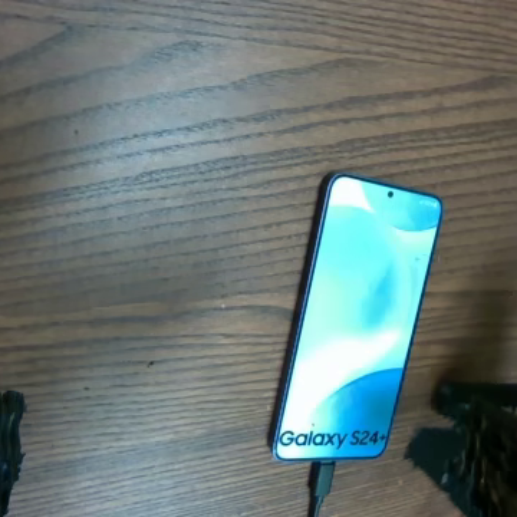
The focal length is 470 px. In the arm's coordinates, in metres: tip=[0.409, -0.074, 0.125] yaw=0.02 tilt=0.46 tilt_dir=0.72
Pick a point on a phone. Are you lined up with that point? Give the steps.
Phone: at (379, 217)
Going straight down, the gripper lands at: (144, 287)
Gap right in the picture ≈ 0.122 m
Gap up in the picture ≈ 0.032 m
Picture right, in the arm's axes = (cos(yaw), sin(yaw)) = (cos(0.02), sin(0.02)) = (1.000, 0.020)
Picture up, in the arm's axes = (-sin(yaw), cos(yaw)) = (-0.020, 1.000)
Move = gap right × picture right + gap up × picture up = 0.122 × (1.000, 0.020) + 0.032 × (-0.020, 1.000) = (0.121, 0.034) m
Target = tip + move = (0.409, -0.074) + (0.121, 0.034) = (0.530, -0.040) m
Length of the move = √(0.121² + 0.034²) = 0.126 m
Lined up (within 0.02 m)? 0.126 ≥ 0.02, so no
